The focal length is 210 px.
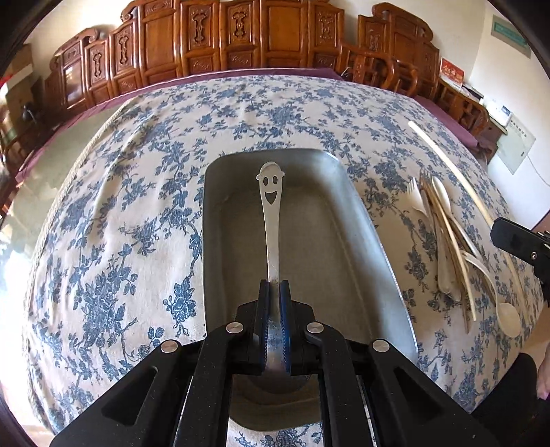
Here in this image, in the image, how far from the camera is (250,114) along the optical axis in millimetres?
333

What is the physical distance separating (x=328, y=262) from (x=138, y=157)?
310mm

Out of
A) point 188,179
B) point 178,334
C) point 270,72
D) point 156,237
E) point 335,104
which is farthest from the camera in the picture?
point 270,72

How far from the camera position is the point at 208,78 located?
79.9 cm

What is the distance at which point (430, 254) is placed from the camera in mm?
196

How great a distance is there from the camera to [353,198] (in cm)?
16.7

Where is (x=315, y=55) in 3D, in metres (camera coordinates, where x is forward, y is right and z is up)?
(0.871, 0.230, 1.022)

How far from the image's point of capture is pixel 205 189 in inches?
6.18

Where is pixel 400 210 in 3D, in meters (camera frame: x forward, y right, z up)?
(0.229, 0.157, 0.030)

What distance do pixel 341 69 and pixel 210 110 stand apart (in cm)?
102.5

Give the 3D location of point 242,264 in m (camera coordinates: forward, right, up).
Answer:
(0.182, -0.028, -0.026)

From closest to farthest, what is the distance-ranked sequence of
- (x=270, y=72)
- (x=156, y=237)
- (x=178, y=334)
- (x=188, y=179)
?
1. (x=178, y=334)
2. (x=156, y=237)
3. (x=188, y=179)
4. (x=270, y=72)

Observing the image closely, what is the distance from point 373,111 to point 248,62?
0.909 meters

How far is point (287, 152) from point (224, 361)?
0.589 ft

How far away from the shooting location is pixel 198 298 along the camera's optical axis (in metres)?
0.163

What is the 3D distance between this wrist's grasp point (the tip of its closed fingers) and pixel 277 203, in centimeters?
5.9

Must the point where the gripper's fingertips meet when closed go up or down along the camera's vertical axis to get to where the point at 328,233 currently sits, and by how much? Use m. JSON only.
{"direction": "up", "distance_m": 0.035}

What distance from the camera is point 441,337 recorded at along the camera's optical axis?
0.475 ft

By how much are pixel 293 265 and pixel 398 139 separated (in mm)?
340

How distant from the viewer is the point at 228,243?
0.629 ft

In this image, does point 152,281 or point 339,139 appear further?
point 339,139

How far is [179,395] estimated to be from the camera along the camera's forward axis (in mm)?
52

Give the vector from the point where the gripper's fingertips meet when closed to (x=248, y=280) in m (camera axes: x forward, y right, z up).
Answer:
(0.044, -0.022, -0.004)

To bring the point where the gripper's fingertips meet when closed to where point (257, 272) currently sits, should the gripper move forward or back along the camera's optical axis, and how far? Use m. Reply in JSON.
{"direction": "forward", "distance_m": 0.048}

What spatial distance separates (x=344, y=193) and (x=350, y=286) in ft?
0.273

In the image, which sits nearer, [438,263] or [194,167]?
[438,263]

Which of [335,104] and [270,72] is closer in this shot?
[335,104]
